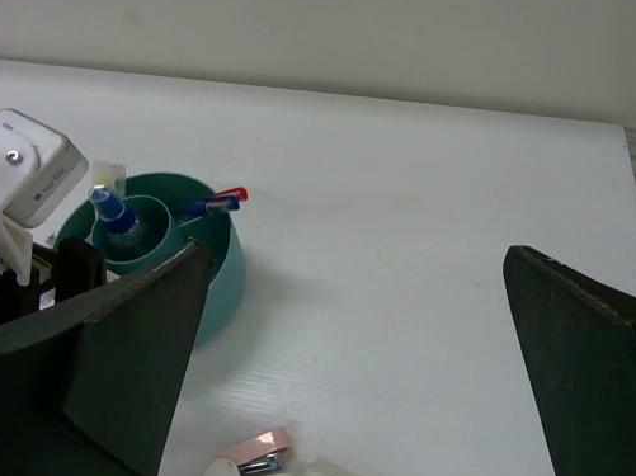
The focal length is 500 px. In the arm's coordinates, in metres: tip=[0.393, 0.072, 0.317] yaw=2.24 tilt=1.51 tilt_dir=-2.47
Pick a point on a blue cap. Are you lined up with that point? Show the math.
Blue cap: pixel (117, 216)
Where the gripper would land, going straight down: (355, 450)
Error right in the image ≈ -0.179 m
Error up in the image ≈ 0.133 m
Image right, in the arm's axes = (cos(yaw), sin(yaw)) = (cos(2.24), sin(2.24)) = (-0.620, 0.784)
Image up, in the arm's axes = (-sin(yaw), cos(yaw)) = (-0.784, -0.620)
Move = error right × image right + error up × image up = -0.179 × (-0.620, 0.784) + 0.133 × (-0.784, -0.620) = (0.007, -0.223) m
New position = tip + move = (0.393, 0.072) + (0.007, -0.223) = (0.400, -0.151) m
Distance to move = √(0.007² + (-0.223)²) = 0.223 m
Lined up (within 0.02 m)? 0.223 ≥ 0.02, so no
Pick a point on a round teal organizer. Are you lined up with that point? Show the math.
Round teal organizer: pixel (170, 188)
Where the gripper would land, going straight down: (355, 450)
Error right in the image ≈ -0.173 m
Error up in the image ≈ 0.204 m
Image right, in the arm's axes = (cos(yaw), sin(yaw)) = (cos(2.24), sin(2.24)) = (-0.620, 0.784)
Image up, in the arm's axes = (-sin(yaw), cos(yaw)) = (-0.784, -0.620)
Move = error right × image right + error up × image up = -0.173 × (-0.620, 0.784) + 0.204 × (-0.784, -0.620) = (-0.053, -0.262) m
New position = tip + move = (0.393, 0.072) + (-0.053, -0.262) = (0.340, -0.190) m
Distance to move = √((-0.053)² + (-0.262)²) = 0.267 m
Lined up (within 0.02 m)? 0.267 ≥ 0.02, so no
